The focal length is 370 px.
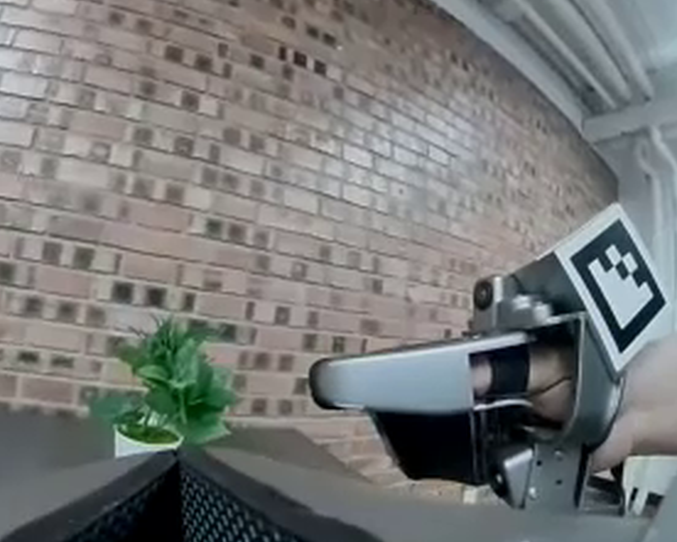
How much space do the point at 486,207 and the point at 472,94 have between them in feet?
1.512

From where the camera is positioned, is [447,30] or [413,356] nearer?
[413,356]

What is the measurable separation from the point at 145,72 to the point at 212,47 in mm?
197

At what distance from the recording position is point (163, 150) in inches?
29.14

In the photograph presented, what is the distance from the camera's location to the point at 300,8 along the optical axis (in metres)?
1.004

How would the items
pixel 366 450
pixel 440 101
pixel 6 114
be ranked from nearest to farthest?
pixel 6 114, pixel 366 450, pixel 440 101

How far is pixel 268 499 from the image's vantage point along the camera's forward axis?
0.075m

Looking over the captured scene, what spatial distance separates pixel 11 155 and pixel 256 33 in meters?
0.719

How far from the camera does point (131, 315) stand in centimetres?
69.5

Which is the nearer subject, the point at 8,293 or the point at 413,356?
the point at 413,356

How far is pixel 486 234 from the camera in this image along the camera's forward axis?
1.521 m

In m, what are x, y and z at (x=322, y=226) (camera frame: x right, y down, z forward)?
(-0.039, -0.117, 1.013)

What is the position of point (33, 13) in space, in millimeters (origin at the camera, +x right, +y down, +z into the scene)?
(-628, -611, 534)

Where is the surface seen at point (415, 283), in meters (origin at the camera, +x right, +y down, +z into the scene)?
(0.245, 0.039, 1.246)

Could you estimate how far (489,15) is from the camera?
5.670 feet

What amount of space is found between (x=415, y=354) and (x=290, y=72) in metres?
0.988

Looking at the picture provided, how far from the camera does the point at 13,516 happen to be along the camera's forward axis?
28.0cm

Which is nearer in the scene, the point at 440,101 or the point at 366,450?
the point at 366,450

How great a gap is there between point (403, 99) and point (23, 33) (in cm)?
114.2

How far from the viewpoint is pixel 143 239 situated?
71.2 cm

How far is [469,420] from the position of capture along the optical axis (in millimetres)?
203

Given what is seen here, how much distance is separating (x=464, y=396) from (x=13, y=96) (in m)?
0.897

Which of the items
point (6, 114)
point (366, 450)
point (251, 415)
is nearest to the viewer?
point (6, 114)
